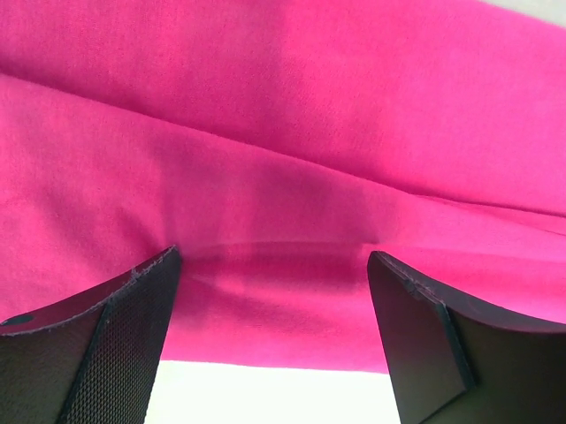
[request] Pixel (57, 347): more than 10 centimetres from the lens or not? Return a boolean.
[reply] False
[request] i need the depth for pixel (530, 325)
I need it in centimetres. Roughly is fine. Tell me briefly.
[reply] From where the picture was taken, pixel (530, 325) is about 7 centimetres away.
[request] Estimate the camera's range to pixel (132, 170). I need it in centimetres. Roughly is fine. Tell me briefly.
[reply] Pixel (132, 170) has a depth from the camera of 14 centimetres.
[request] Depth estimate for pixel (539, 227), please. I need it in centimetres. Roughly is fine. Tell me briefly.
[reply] Along the camera's viewing axis, pixel (539, 227) is 17 centimetres out.
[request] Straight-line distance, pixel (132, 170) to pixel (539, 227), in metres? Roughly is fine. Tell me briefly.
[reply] Measured in 3D, the distance from pixel (132, 170) to pixel (539, 227) is 0.19 metres.
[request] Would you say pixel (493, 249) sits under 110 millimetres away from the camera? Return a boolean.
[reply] False
